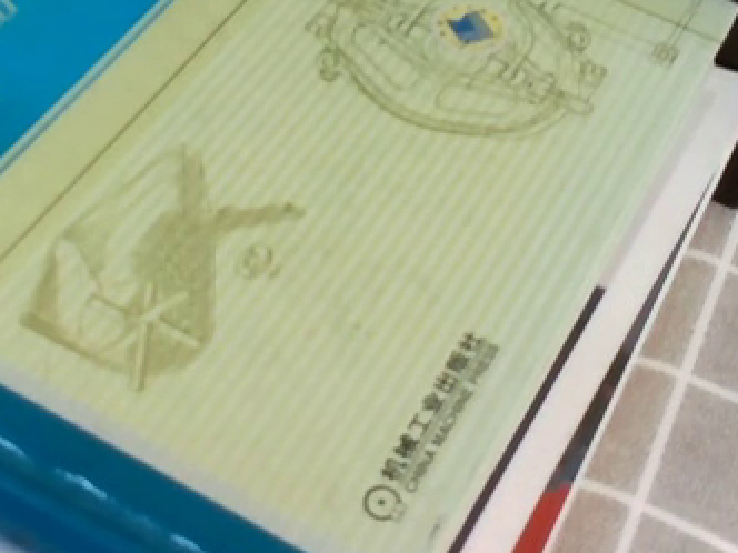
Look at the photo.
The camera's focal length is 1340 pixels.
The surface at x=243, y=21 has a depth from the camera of 29 centimetres.
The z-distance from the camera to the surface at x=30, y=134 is 27 centimetres.
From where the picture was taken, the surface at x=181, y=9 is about 29 centimetres away.
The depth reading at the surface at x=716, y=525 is 30 centimetres.
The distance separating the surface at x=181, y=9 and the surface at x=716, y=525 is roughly 16 centimetres.
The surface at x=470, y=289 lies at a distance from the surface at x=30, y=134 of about 9 centimetres.
